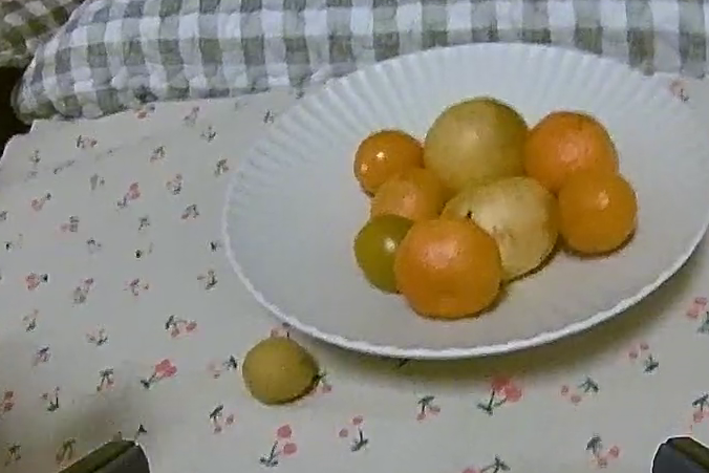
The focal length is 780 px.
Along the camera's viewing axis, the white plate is 0.357 m out.
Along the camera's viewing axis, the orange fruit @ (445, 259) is 0.274 m out.
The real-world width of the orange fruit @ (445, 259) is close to 0.038 m.
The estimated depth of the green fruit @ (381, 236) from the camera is 0.310 m.
